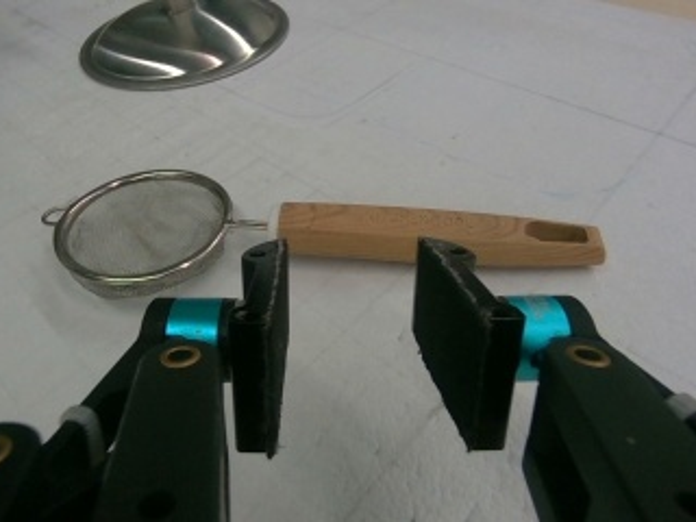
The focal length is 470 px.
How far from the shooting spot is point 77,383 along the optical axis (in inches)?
6.08

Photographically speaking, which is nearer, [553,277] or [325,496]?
[325,496]

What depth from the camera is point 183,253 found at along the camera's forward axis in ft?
0.632

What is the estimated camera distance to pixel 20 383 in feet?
0.507

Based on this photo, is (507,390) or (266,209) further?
(266,209)

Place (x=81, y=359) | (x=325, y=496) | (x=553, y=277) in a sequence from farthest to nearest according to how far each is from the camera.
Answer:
(x=553, y=277)
(x=81, y=359)
(x=325, y=496)

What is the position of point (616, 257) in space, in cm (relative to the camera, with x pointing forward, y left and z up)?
(18.8, -10.1, 0.1)

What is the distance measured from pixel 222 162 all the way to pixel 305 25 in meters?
0.157

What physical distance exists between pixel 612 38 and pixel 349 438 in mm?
294

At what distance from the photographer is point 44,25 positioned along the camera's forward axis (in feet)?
1.168

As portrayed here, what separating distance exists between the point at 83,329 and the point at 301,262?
0.087m

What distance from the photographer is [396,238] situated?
17.5cm

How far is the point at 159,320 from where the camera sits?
74 mm

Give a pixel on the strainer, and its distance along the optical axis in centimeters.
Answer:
(142, 231), 20.2 centimeters

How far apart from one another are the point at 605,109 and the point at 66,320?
0.270 meters

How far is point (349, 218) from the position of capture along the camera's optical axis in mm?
179

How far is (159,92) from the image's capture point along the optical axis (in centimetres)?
28.0

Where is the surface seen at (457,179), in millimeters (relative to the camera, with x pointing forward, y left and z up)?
(219, -49, 37)
